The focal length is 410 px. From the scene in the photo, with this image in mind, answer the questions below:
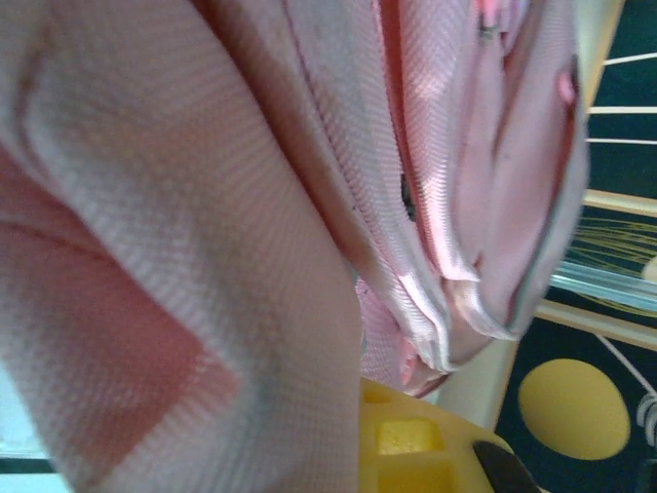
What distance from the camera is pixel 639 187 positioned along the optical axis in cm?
58.8

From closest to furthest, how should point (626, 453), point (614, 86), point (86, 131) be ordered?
point (86, 131), point (614, 86), point (626, 453)

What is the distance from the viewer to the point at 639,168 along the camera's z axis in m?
0.561

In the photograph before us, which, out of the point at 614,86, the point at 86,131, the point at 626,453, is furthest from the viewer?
the point at 626,453

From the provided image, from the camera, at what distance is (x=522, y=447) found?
2.443 feet

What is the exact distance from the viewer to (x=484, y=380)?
807 mm

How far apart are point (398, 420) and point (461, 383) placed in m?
0.816

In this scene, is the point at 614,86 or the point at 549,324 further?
the point at 549,324

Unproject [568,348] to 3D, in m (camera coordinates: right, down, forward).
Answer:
(0.480, 0.198, 0.800)

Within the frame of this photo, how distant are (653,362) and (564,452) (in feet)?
0.792

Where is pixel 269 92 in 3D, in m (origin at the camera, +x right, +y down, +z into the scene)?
(-0.011, -0.030, 0.079)

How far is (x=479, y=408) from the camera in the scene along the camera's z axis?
785mm

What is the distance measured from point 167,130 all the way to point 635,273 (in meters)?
0.942

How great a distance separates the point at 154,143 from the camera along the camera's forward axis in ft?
0.200

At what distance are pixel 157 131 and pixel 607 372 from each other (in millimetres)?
933

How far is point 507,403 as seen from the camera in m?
0.784

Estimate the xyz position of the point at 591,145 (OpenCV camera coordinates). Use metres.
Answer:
(0.369, -0.144, 0.560)

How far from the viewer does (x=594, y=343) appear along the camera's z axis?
792 millimetres

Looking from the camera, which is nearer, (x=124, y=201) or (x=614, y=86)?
(x=124, y=201)

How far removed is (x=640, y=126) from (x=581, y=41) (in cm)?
14.9

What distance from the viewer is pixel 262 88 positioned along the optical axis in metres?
0.078

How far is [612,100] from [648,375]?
1.793 ft

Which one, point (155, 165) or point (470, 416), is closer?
point (155, 165)
